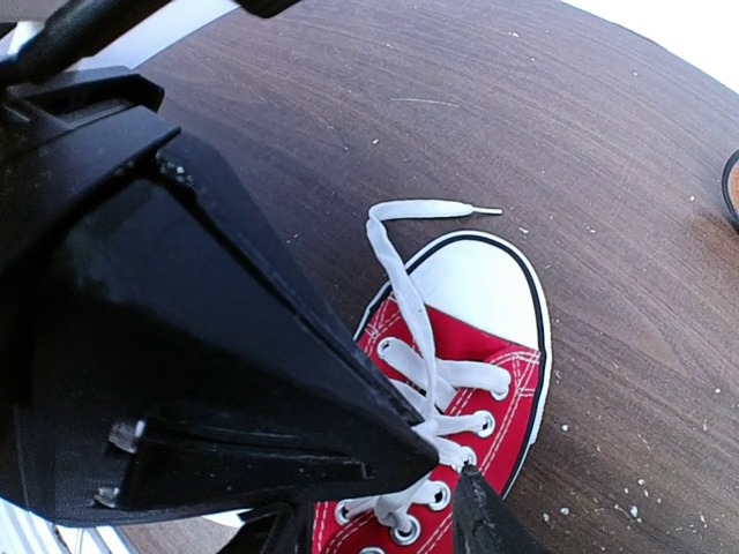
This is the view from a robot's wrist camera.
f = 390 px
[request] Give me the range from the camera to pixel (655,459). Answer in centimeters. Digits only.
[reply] 15.1
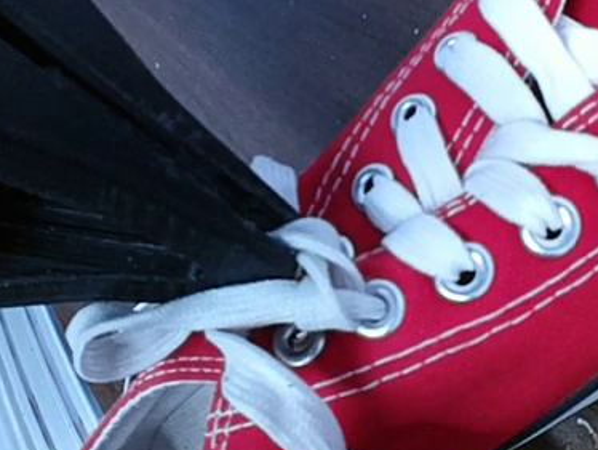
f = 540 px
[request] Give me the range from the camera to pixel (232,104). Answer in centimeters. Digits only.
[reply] 20.4
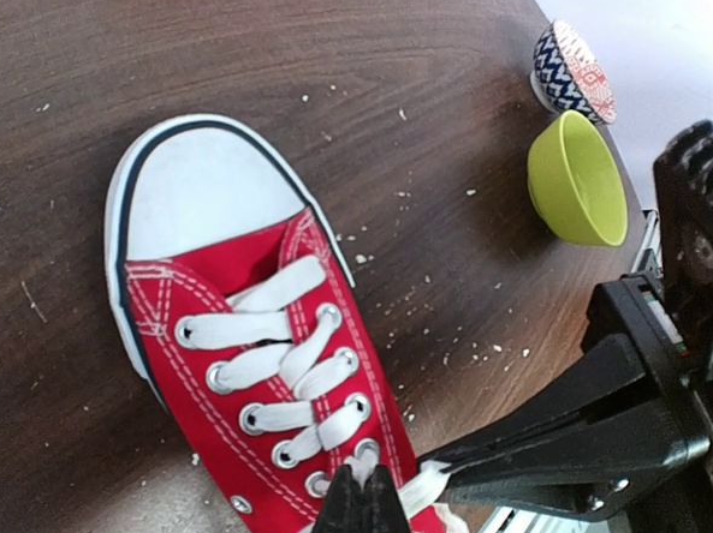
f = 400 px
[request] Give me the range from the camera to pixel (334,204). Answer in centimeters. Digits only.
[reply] 20.0
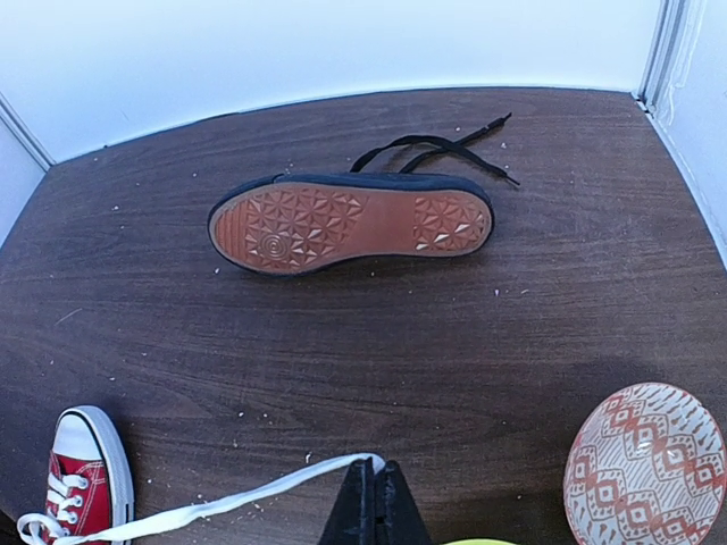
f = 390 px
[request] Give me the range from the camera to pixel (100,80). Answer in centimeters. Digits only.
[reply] 49.7
